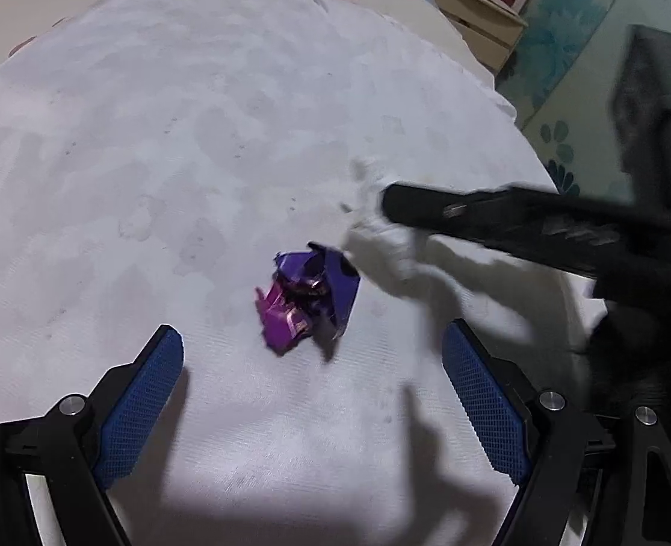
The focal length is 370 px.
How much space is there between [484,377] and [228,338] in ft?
0.33

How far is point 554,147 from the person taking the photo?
1112 mm

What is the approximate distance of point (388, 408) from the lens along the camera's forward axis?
14.8 centimetres

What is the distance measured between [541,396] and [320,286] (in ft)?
0.29

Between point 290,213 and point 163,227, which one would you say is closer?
point 163,227

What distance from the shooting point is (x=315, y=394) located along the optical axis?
0.468 feet

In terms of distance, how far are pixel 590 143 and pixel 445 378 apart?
1.19 meters

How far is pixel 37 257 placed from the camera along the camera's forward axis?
0.13 m

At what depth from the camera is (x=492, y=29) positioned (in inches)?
49.22

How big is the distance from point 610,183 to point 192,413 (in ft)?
3.80

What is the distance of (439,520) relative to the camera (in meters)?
0.12

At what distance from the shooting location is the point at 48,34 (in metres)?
0.23

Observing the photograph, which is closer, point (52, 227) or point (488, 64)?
point (52, 227)

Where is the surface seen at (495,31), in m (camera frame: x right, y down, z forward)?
(0.721, -1.017, 1.250)

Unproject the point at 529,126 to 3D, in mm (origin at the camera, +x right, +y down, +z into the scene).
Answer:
(801, -570, 1278)

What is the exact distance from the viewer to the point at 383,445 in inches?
5.44

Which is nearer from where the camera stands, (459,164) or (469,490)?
(469,490)
